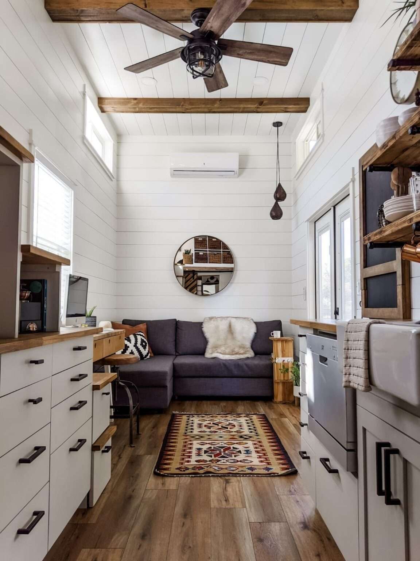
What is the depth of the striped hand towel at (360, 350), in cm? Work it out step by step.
Opposite edges: (366, 318), (351, 388)
Physical span: about 21.9 cm
Apparent span = sqrt((366 - 351)^2 + (388 - 318)^2) = 72 px
Focal length: about 420 px
Depth = focal length * physical span / apparent span = 420 * 21.9 / 72 = 127.8 cm
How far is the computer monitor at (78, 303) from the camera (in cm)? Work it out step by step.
Opposite edges: (78, 275), (75, 326)
Physical span: about 35.6 cm
Apparent span = sqrt((78 - 75)^2 + (326 - 275)^2) = 51 px
Depth = focal length * physical span / apparent span = 420 * 35.6 / 51 = 293.2 cm
